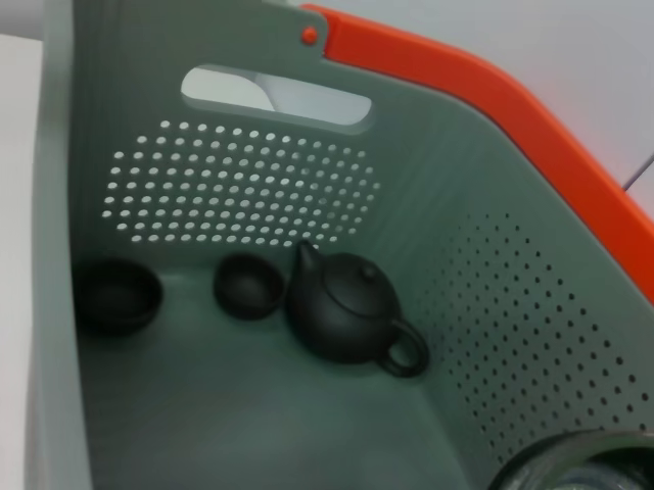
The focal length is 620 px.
Which is closer to where the photo was taken from, the point at (548, 175) or the point at (62, 398)?
The point at (62, 398)
From this vantage point, how far off is the point at (105, 314)?
Around 0.347m
Which lies at a shorter distance from the camera: the point at (160, 263) or the point at (129, 139)?
The point at (129, 139)
Where along the depth axis is the point at (196, 187), counting from the camera?
Around 0.362m
I'm checking: the point at (192, 114) further than 0.53m from the camera?
No
Taking depth into account, what's the distance between the point at (105, 314) and the point at (160, 263)?
Around 0.057m
